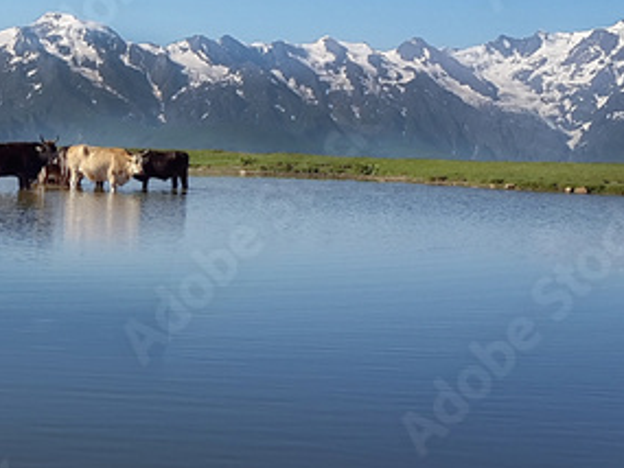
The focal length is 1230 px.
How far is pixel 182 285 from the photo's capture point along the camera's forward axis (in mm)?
21405

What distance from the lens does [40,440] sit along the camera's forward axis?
408 inches

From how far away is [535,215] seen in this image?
49.5m

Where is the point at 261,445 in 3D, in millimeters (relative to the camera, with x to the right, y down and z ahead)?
(-468, 1809, 10946)

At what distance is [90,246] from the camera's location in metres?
28.4

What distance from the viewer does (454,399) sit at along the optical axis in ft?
44.6

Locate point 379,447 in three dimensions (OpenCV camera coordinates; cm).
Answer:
(52, 183, 1127)

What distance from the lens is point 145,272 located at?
23347 mm

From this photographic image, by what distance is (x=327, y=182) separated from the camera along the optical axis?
8230 centimetres

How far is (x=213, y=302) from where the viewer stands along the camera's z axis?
1949 centimetres

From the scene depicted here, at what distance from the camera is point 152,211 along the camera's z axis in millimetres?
43738

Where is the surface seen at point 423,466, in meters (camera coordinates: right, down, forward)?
(0.84, 1.89, 10.77)
